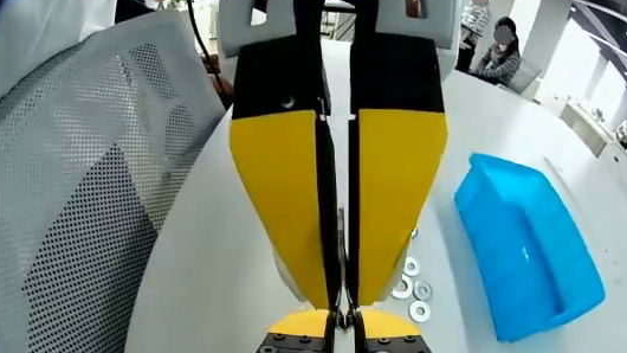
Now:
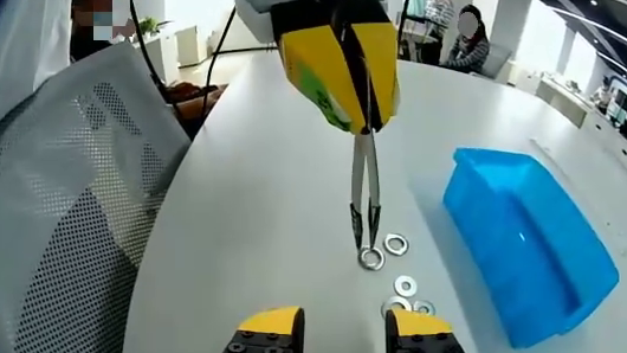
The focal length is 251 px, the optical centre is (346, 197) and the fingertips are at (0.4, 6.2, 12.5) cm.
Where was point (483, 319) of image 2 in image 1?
[475, 308]
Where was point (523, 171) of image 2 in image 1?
[531, 184]
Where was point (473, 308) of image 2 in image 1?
[468, 298]
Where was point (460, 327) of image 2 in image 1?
[453, 315]
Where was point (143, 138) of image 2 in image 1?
[181, 100]
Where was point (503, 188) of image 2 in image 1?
[511, 198]
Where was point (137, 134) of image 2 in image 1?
[176, 96]
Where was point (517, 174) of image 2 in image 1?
[525, 187]
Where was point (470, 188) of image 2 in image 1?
[480, 191]
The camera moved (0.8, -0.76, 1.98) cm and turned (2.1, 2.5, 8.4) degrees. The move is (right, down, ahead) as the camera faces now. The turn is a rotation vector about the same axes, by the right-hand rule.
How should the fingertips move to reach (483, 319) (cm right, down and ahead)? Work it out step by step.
Match in image 1: (475, 308)
Lens distortion: too large to triangulate
Depth by eye ≈ 14.0 cm
Right of the camera ≈ 9.5 cm
Down from the camera ≈ 8.5 cm
Offset = (right, down, depth) - fingertips = (9.5, 8.5, 14.0) - (0.4, 6.2, 12.5) = (9.1, 2.3, 1.5) cm
If I closed now, would that point be between the fingertips? no
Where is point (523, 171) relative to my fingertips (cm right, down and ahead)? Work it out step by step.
Match in image 1: (531, 184)
Lens distortion: too large to triangulate
Depth by eye ≈ 22.2 cm
Right of the camera ≈ 19.2 cm
Down from the camera ≈ -2.8 cm
Offset = (right, down, depth) - fingertips = (19.2, -2.8, 22.2) - (0.4, 6.2, 12.5) = (18.8, -9.0, 9.7) cm
If I closed now, would that point be between the fingertips? no
